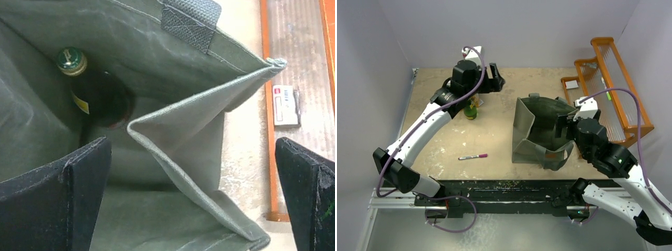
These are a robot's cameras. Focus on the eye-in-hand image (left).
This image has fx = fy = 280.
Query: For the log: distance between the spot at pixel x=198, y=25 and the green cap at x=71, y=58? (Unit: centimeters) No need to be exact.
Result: 16 centimeters
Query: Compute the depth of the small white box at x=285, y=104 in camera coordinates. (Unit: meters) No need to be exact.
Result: 0.43 meters
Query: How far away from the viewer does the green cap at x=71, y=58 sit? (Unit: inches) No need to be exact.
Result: 11 inches
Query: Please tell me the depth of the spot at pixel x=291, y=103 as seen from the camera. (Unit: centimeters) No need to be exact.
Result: 43 centimeters
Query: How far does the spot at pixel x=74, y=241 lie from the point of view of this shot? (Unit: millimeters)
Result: 110 millimeters
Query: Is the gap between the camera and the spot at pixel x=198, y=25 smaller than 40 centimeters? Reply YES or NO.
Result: YES
